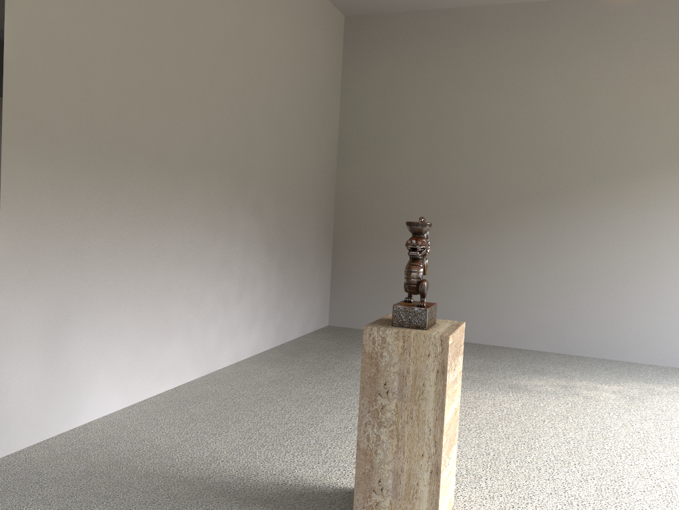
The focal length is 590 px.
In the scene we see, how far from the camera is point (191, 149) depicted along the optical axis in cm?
349

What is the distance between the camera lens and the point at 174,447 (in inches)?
103

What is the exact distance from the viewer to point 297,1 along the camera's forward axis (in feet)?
15.4

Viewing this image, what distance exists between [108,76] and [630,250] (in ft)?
13.6

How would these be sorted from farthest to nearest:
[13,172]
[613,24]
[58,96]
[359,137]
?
[359,137]
[613,24]
[58,96]
[13,172]

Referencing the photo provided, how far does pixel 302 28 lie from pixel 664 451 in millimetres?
3889

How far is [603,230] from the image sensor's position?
491cm

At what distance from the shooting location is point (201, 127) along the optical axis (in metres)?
3.58

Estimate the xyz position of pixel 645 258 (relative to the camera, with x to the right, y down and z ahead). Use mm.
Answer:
(2501, 78, 4806)

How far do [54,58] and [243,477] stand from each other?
1935 mm

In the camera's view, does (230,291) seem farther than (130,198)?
Yes

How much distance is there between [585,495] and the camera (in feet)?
7.71

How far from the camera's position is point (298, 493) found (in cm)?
225

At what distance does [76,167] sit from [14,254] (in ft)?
1.65

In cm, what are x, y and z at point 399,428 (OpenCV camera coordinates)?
(20, 59, 193)

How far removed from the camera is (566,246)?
5.01 meters

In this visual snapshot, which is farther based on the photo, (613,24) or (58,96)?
(613,24)

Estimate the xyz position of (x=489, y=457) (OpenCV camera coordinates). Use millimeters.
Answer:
(688, 952, 2694)

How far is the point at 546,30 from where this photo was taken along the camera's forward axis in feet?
16.5

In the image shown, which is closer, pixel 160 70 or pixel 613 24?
pixel 160 70

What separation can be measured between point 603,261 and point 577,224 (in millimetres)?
372

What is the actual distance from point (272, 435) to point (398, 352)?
1172 millimetres

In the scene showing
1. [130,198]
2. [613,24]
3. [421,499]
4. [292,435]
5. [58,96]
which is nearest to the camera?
[421,499]
